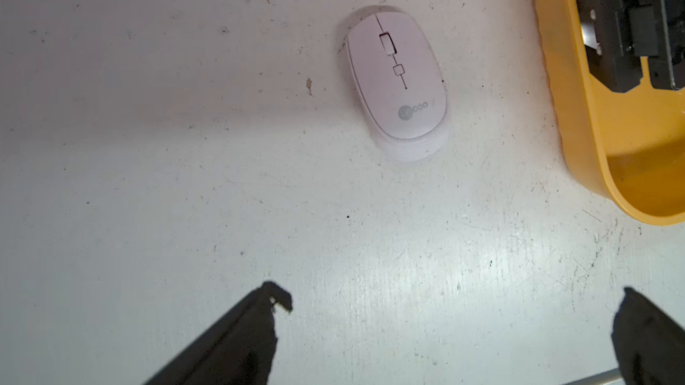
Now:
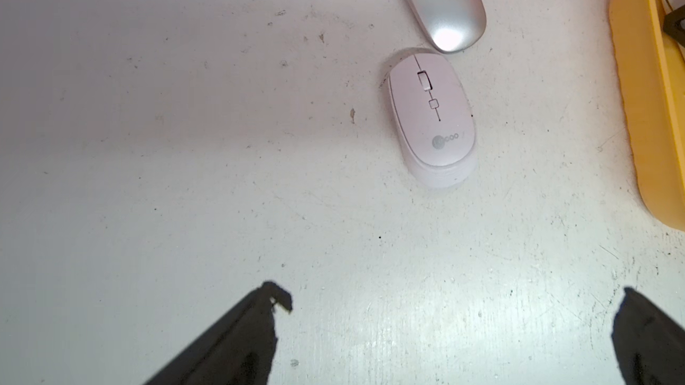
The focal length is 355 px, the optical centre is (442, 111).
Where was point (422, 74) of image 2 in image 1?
[384, 36]
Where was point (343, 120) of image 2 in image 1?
[298, 91]
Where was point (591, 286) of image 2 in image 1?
[573, 251]
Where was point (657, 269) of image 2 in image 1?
[640, 230]
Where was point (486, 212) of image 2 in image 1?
[462, 182]
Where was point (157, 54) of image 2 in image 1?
[68, 25]
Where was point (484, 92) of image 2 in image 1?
[457, 53]
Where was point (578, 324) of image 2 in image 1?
[560, 289]
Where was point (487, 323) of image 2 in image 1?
[466, 295]
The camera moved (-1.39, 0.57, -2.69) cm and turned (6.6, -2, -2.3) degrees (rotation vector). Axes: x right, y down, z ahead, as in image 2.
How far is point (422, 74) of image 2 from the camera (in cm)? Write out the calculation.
Match in image 1: (384, 36)
Lens distortion: small
With the camera's turn undone = (384, 36) rotated by (-6.6, 2, 2.3) degrees = (400, 76)
Parallax in x = 400 - 422 = -22 px
Pixels from centre = 400 - 442 = -42 px
Depth = (focal length * move right - pixels from centre * move ahead) / parallax = (355 * (-1.39) - (-42) * (-2.69)) / (-22) = (-493.45 - 112.98) / (-22) = -606.43 / (-22) = 27.6 cm
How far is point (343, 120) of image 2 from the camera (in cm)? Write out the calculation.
Match in image 1: (298, 91)
Lens distortion: small
With the camera's turn undone = (298, 91) rotated by (-6.6, 2, 2.3) degrees = (312, 126)
Parallax in x = 312 - 343 = -31 px
Pixels from centre = 312 - 442 = -130 px
Depth = (focal length * move right - pixels from centre * move ahead) / parallax = (355 * (-1.39) - (-130) * (-2.69)) / (-31) = (-493.45 - 349.7) / (-31) = -843.15 / (-31) = 27.2 cm
